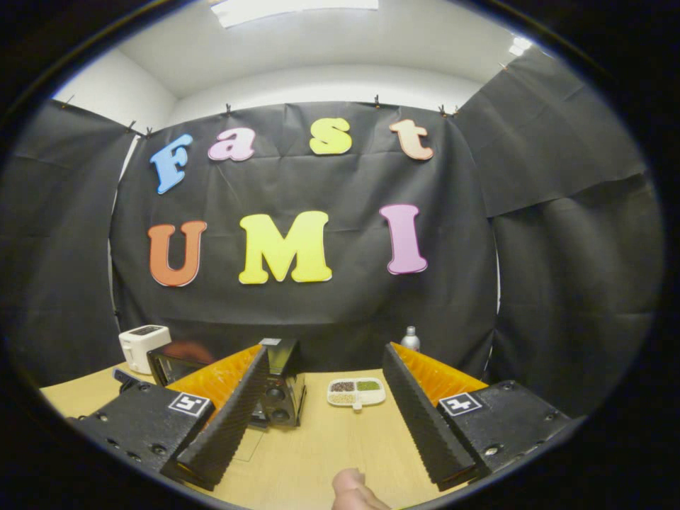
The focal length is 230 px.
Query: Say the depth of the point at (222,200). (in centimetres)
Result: 81.3 centimetres
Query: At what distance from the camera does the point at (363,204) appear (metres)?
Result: 0.848 metres
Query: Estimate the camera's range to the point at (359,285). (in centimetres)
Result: 80.9 centimetres
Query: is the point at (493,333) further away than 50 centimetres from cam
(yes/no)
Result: yes
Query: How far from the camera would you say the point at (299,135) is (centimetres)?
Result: 87.4 centimetres
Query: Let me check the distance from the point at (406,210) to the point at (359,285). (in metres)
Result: 0.373 metres
